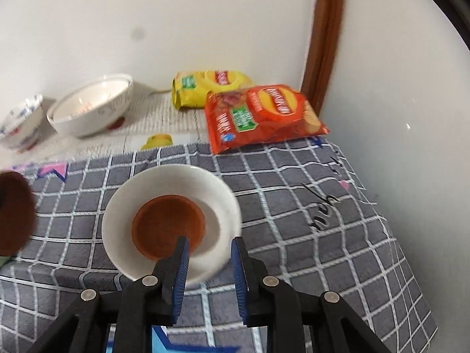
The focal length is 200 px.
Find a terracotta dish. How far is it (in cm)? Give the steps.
Position in the image: (168, 217)
Endpoints: (131, 233), (204, 219)
Size in the image = √((204 - 131)² + (233 - 219)²) = 74 px
Real size ≈ 7.1 cm
Depth = focal length · real size / size in the image = 200 · 7.1 / 74 = 19.2 cm
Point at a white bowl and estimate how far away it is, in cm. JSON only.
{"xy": [95, 117], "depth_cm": 28.9}
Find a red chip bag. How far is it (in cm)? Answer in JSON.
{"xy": [269, 114], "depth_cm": 28.0}
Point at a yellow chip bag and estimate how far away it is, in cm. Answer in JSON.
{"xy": [190, 88], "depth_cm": 34.3}
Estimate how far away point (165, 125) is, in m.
0.348
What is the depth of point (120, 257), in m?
0.149
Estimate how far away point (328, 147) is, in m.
0.304
